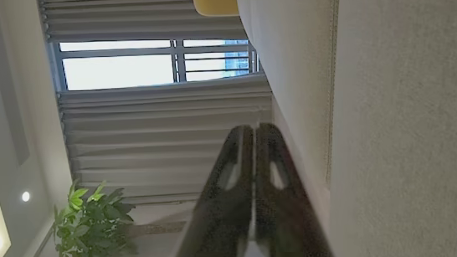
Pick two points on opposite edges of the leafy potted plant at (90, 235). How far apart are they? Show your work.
Real size ≈ 57.8 cm
Edge pixels: (55, 237), (127, 233)
Size in pixels = √((127 − 55)² + (237 − 233)²) = 72 px
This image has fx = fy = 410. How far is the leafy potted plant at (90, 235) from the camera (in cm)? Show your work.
Depth = focal length × real size ÷ size in pixels = 410 × 57.8 ÷ 72 = 329.1 cm
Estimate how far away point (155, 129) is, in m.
4.05
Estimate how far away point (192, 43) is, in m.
3.93
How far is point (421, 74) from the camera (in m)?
0.22
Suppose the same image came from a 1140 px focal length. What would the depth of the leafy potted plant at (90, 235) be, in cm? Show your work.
Depth = focal length × real size ÷ size in pixels = 1140 × 57.8 ÷ 72 = 915.2 cm
